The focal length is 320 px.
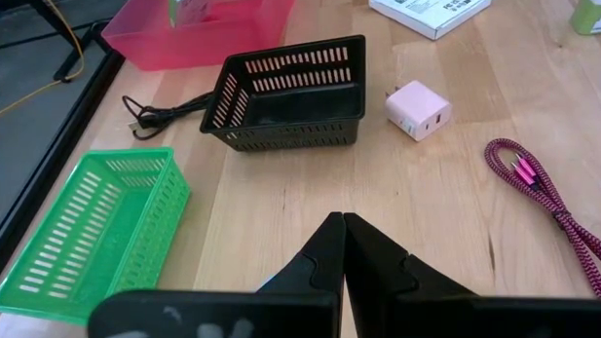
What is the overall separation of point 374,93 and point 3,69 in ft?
12.391

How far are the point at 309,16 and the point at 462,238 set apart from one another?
0.372 metres

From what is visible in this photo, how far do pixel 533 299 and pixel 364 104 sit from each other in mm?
239

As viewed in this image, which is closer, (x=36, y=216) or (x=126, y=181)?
(x=126, y=181)

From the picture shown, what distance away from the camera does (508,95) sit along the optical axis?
0.292m

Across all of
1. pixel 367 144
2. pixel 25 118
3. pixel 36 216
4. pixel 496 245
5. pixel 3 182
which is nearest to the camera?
pixel 496 245

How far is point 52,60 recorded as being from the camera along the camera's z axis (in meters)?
2.654

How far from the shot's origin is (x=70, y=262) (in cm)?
29.9

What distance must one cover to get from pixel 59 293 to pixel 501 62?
479 mm

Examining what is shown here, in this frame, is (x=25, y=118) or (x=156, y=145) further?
(x=25, y=118)

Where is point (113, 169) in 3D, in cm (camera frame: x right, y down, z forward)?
(-19.7, 0.0, 33.2)

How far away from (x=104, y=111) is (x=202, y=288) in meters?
0.336

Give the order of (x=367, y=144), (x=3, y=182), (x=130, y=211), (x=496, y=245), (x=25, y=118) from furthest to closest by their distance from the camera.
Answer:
(x=25, y=118)
(x=3, y=182)
(x=130, y=211)
(x=367, y=144)
(x=496, y=245)

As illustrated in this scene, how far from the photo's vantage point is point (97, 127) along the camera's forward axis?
1.451 ft

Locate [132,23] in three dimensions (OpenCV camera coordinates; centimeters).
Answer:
(-26.0, -22.5, 48.8)

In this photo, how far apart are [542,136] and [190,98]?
391 mm

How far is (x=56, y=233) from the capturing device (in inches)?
11.48

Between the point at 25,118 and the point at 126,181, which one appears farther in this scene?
the point at 25,118

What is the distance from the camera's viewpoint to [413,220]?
251 mm

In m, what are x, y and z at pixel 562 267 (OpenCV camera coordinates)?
(0.175, 0.066, 0.206)

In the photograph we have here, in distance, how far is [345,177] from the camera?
0.951 feet

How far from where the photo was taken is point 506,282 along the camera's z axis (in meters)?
0.210

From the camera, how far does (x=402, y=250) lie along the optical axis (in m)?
0.075
